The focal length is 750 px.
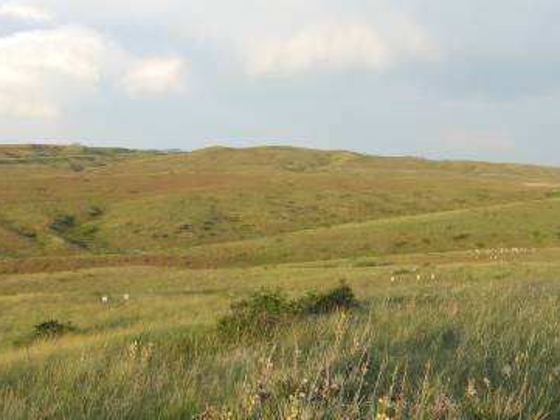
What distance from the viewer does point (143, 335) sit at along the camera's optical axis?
8326 mm

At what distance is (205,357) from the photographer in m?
6.78

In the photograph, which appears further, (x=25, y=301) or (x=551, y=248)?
(x=551, y=248)

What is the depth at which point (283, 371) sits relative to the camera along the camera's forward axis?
5.42 m

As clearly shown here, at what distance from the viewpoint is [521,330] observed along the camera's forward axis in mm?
8004

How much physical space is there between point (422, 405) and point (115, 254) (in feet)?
167

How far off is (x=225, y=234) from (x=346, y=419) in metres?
64.3

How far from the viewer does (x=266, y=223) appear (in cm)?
7311

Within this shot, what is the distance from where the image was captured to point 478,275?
101 feet

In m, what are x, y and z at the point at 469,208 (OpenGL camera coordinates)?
(19.29, 0.16, -76.85)

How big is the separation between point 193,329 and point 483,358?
3.61m

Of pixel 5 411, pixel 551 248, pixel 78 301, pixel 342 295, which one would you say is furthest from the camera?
pixel 551 248

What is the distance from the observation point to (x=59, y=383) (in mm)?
5694

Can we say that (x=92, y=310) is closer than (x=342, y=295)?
No

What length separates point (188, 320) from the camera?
11.0 meters

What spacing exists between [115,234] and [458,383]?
63162 millimetres

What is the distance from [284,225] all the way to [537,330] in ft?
215

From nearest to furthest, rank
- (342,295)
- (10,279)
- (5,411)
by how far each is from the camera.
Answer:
(5,411)
(342,295)
(10,279)

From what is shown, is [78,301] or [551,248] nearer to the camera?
[78,301]

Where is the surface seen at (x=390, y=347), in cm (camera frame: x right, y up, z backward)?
(104, -131, -714)

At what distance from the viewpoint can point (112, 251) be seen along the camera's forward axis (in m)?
60.9

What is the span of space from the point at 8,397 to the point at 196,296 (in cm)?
1923

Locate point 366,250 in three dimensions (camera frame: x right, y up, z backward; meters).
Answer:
(6.39, -2.97, -55.34)
